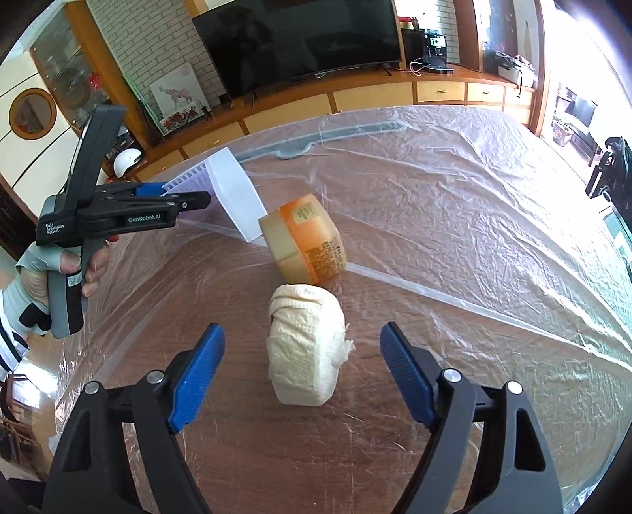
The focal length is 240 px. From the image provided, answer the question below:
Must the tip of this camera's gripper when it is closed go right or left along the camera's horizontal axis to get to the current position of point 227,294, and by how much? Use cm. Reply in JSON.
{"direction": "left", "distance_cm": 5.8}

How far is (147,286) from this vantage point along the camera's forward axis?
7.91 inches

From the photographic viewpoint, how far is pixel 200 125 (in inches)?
55.28

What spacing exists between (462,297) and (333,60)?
5.683 feet

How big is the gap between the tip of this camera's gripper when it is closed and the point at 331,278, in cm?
4.3

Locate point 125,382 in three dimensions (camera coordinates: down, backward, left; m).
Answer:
(0.100, -0.150, 0.156)

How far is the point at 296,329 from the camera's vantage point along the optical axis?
0.091 meters

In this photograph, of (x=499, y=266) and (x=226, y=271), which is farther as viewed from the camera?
(x=226, y=271)

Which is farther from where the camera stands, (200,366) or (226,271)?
(226,271)

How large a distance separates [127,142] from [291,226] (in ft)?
7.247

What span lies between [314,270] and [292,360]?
6.0 cm

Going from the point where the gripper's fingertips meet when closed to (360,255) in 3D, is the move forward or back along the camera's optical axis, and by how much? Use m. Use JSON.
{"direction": "forward", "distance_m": 0.031}

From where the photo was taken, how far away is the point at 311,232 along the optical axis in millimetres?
126

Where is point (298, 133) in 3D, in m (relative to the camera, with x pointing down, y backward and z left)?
(-0.172, -0.279, 0.009)

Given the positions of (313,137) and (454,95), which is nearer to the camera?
(313,137)

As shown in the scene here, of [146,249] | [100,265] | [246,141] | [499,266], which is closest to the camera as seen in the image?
[499,266]

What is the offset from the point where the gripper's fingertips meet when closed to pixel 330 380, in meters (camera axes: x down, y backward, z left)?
(0.011, 0.036, -0.009)

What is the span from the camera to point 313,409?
116 millimetres

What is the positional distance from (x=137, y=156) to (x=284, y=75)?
1276 millimetres

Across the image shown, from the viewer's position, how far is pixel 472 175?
0.172 metres

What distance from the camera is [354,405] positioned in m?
0.112

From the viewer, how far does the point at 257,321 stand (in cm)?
15.3

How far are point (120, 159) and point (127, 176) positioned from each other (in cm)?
16.6

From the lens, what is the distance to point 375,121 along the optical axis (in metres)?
0.256

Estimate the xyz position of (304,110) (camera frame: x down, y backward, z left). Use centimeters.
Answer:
(-97.7, -129.6, 0.1)

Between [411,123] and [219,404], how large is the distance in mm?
335

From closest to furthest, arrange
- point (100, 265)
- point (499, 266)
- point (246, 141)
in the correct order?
point (499, 266) → point (100, 265) → point (246, 141)
